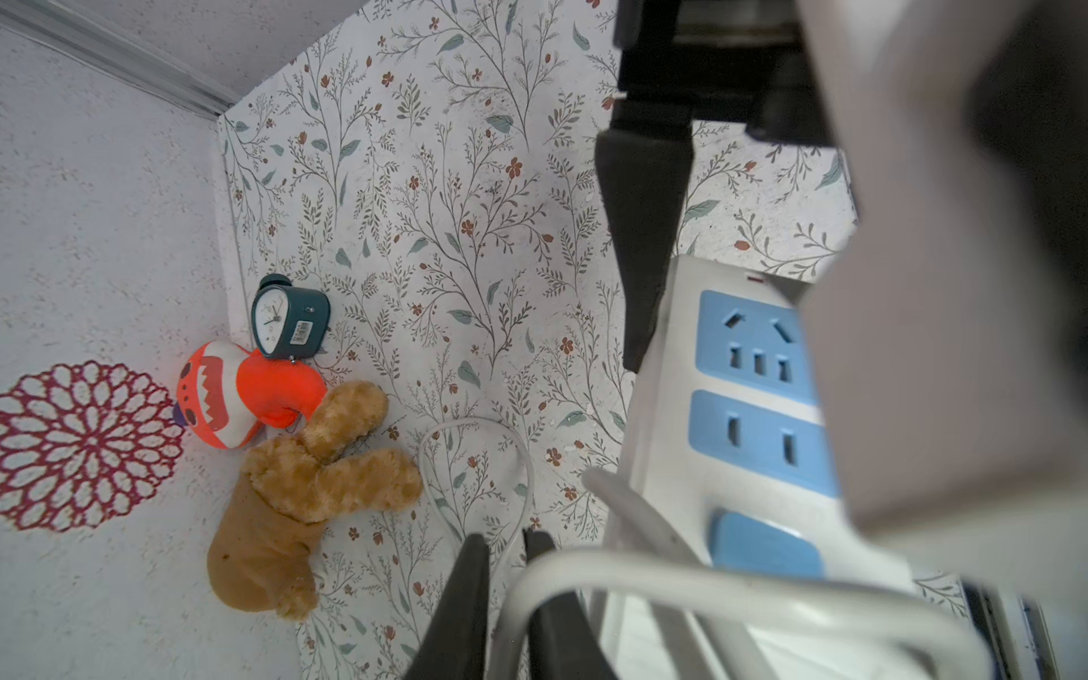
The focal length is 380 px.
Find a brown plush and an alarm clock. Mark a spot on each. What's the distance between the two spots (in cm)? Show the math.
Brown plush: at (296, 487), depth ≈ 40.0 cm
Alarm clock: at (289, 317), depth ≈ 45.4 cm
Gap in the image plane ≈ 17.4 cm
Depth gap = 45.4 − 40.0 = 5.4 cm
Straight-line distance = √(gap in the image plane² + depth gap²) = √(17.4² + 5.4²) = 18.2 cm
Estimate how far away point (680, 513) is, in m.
0.101
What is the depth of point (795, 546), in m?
0.095
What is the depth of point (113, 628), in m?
0.399
